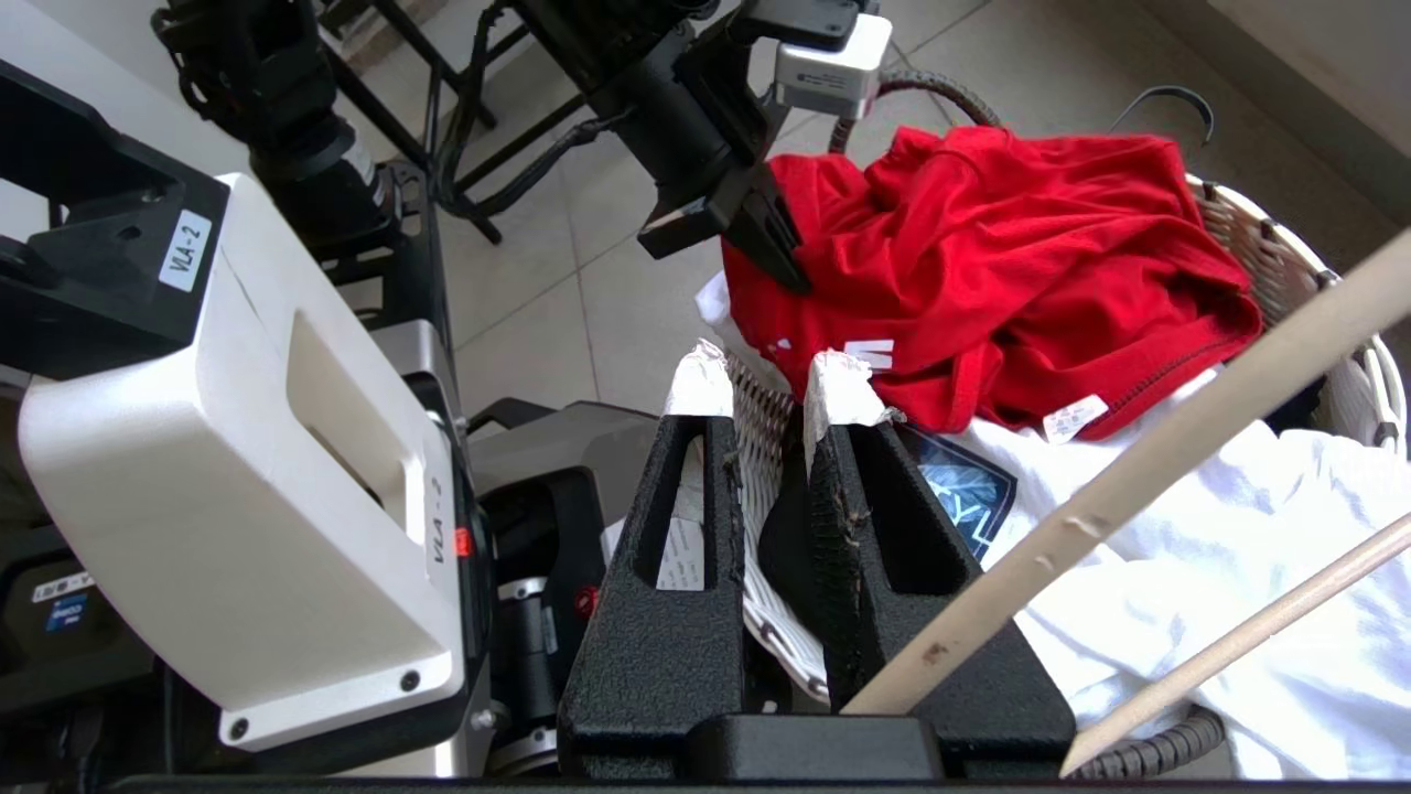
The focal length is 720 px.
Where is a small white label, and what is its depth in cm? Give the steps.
Location: (1066, 417)
Opposite edges: (1043, 435), (1105, 406)
Size in the image = √((1105 − 1043)² + (435 − 406)²) = 68 px
Actual size ≈ 3.2 cm
Depth = focal length × actual size ÷ size in the image = 720 × 3.2 ÷ 68 = 33.9 cm
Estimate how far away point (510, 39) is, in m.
1.536
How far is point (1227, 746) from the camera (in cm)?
26.1
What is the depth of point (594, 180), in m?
1.352
